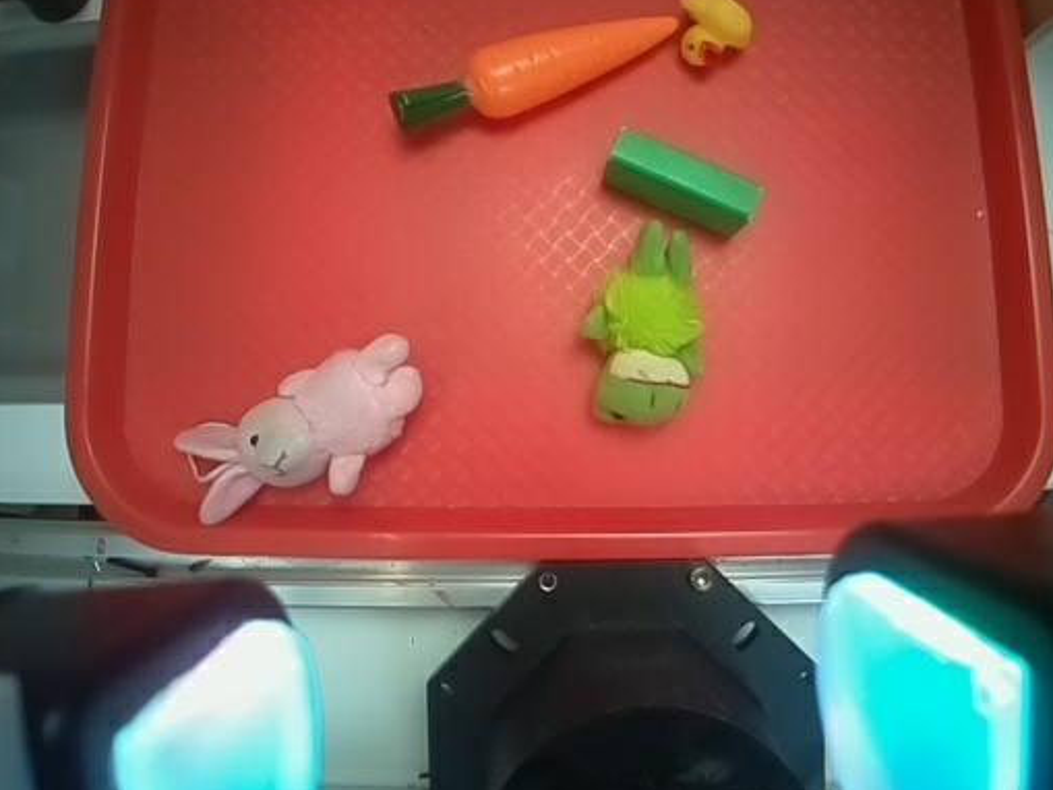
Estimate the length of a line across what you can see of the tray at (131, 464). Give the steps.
True size ≈ 40.8 cm
Opposite edges: (79, 213), (1041, 213)
Apparent size = 1041 − 79 = 962 px
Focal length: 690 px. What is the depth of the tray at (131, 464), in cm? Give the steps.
Depth = focal length × true size / apparent size = 690 × 40.8 / 962 = 29.3 cm
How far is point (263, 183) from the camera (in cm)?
28.7
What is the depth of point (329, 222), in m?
0.287
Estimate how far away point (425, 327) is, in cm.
28.5
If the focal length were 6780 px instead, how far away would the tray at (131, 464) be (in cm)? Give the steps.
Depth = focal length × true size / apparent size = 6780 × 40.8 / 962 = 287.6 cm
